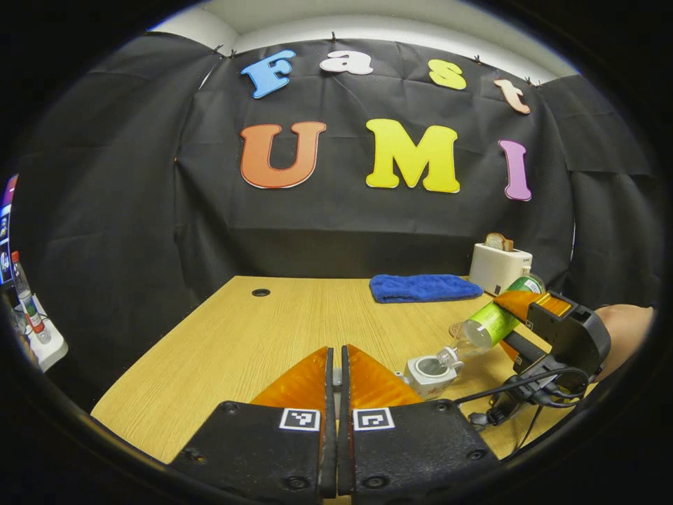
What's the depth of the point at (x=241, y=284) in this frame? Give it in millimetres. Somewhere near 641 mm.
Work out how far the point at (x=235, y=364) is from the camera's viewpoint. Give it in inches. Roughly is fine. Somewhere near 11 in.
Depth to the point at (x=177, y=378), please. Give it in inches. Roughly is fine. Estimated at 8 in.
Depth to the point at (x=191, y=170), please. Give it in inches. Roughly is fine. It's roughly 25 in from the lens.
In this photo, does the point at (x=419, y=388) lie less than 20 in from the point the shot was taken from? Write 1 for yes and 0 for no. 1
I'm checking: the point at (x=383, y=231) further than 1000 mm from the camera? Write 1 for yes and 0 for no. 0
